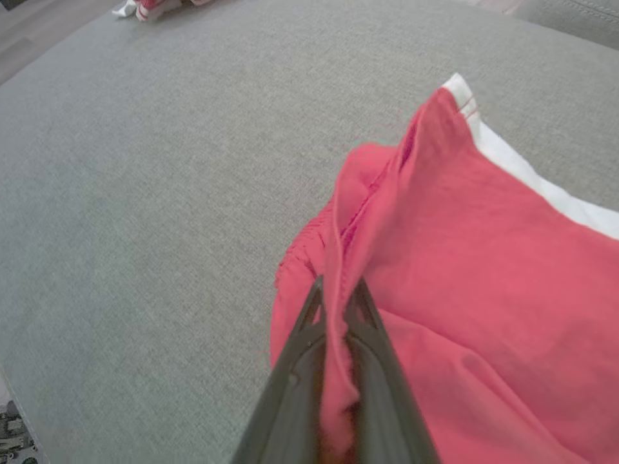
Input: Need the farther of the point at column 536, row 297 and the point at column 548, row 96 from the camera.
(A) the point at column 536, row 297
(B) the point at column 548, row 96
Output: (B)
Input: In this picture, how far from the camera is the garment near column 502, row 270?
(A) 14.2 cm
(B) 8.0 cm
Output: (A)
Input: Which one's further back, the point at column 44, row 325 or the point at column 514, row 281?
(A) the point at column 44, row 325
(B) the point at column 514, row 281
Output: (A)
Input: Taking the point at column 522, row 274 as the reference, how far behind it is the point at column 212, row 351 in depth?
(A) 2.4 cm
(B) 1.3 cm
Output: (A)
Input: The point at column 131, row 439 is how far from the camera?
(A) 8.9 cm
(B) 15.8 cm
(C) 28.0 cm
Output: (B)
